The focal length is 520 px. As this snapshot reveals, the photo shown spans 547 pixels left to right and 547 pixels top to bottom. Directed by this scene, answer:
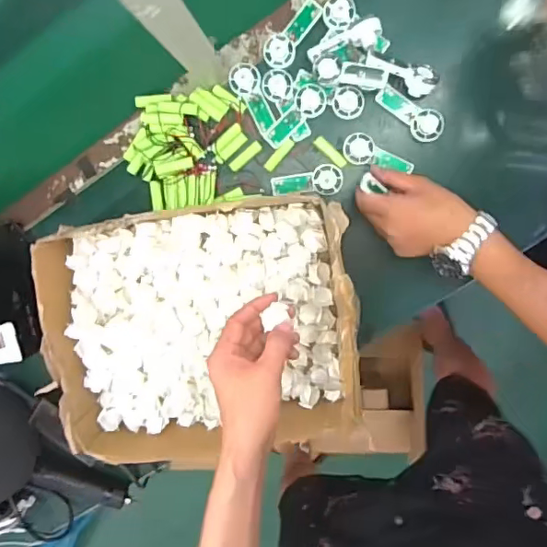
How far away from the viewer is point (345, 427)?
23.11 inches

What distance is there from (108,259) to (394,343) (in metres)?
0.95

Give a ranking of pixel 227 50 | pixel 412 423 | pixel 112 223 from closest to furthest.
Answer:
pixel 112 223 → pixel 227 50 → pixel 412 423

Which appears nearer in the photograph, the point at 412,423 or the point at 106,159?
the point at 106,159

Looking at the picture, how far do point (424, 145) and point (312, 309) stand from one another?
0.26 metres

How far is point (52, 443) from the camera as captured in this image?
0.76 meters

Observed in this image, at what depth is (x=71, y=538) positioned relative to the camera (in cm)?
155.5

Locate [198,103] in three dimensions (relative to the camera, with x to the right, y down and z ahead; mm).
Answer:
(-98, -221, 676)

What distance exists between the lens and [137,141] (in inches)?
27.17

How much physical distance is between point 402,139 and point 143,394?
476 mm

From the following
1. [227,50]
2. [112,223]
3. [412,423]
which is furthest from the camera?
[412,423]

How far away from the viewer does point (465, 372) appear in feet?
3.71

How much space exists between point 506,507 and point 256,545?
296 mm

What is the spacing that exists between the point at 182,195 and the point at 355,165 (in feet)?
0.76

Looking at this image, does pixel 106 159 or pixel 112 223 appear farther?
pixel 106 159

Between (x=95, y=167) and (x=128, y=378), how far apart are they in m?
0.29

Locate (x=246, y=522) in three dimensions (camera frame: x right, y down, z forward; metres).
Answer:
(-0.024, 0.223, 0.464)

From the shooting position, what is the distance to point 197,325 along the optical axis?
2.155 ft

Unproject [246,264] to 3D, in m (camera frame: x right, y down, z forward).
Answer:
(-0.035, -0.011, 0.668)

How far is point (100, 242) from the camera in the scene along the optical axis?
2.194 ft

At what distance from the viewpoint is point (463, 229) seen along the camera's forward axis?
59.0 centimetres

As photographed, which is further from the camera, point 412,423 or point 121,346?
point 412,423

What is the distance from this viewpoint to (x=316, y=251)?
2.203 ft
